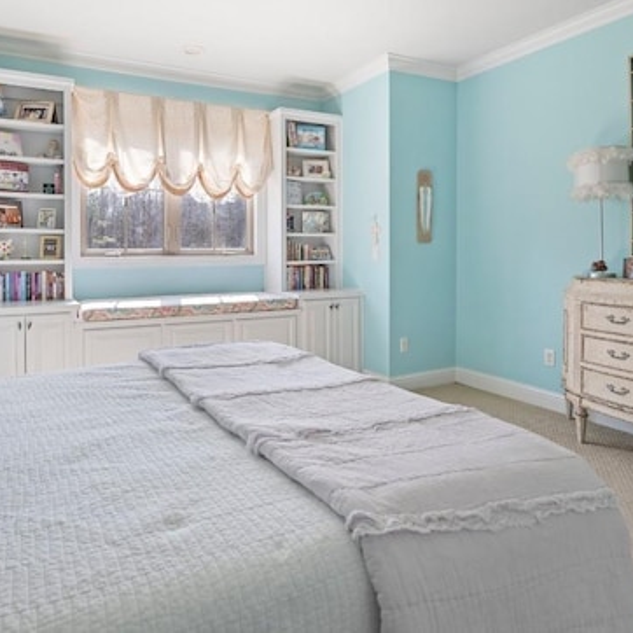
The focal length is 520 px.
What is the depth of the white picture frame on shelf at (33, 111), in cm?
378.3
